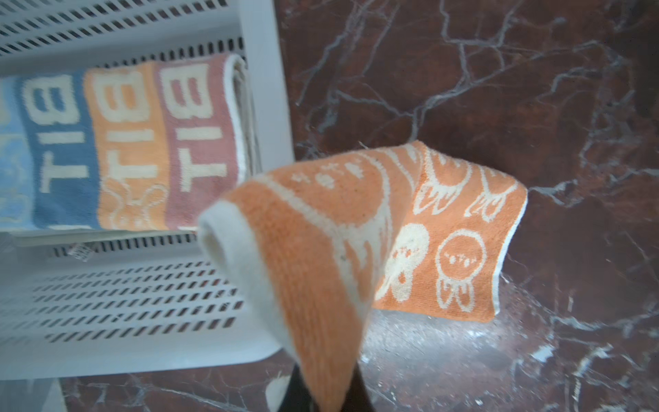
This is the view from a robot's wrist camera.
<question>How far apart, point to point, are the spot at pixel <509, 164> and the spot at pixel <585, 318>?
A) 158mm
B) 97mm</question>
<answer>A</answer>
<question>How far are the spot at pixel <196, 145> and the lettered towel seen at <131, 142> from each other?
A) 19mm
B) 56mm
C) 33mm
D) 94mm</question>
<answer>B</answer>
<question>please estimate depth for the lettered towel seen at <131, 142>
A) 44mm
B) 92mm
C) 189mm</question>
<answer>C</answer>
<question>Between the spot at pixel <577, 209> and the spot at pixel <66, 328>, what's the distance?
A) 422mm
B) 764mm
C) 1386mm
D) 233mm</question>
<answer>A</answer>
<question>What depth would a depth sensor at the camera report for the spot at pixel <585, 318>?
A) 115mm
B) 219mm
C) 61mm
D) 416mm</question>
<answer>B</answer>
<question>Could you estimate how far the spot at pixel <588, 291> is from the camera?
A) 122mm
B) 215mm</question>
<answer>B</answer>
